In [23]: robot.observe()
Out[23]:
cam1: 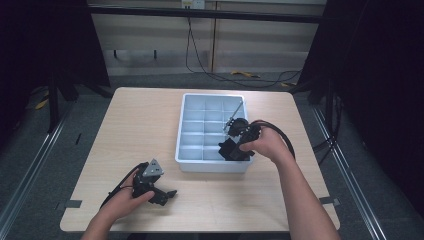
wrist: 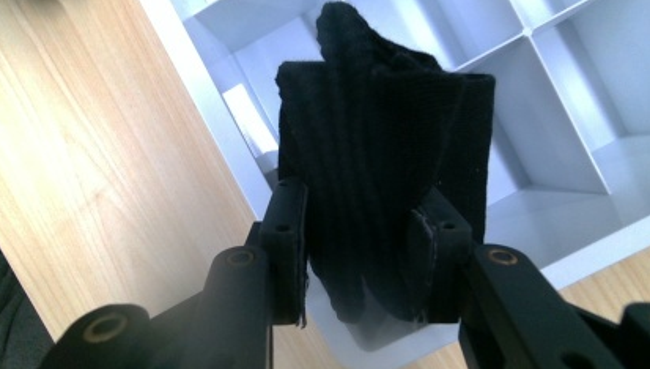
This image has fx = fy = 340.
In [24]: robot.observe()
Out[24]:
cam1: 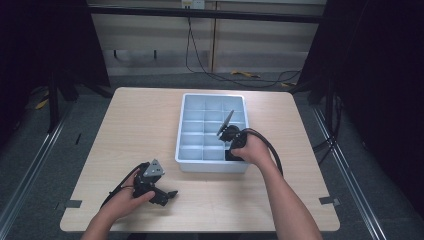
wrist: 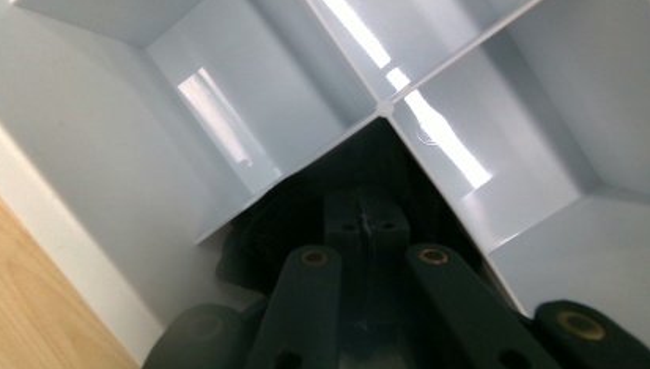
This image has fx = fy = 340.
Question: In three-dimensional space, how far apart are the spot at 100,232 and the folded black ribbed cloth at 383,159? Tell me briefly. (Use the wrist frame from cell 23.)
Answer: roughly 19.0 centimeters

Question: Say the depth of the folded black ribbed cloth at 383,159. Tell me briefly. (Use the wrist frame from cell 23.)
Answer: 8.8 centimeters or so.

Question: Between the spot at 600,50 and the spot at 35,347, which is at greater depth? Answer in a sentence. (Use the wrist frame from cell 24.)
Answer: The spot at 35,347 is the more distant one.

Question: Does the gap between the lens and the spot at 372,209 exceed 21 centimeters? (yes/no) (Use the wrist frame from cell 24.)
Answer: No

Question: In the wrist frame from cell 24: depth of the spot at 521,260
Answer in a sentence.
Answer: That's 12.3 centimeters.

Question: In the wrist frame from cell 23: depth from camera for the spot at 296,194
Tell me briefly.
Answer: 9.0 centimeters.

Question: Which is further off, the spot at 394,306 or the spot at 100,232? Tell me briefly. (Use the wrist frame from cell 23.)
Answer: The spot at 100,232, by depth.

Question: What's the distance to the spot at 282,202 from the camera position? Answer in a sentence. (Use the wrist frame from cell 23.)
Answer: That's 8.7 centimeters.

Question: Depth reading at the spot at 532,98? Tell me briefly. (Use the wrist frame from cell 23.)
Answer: About 15.3 centimeters.

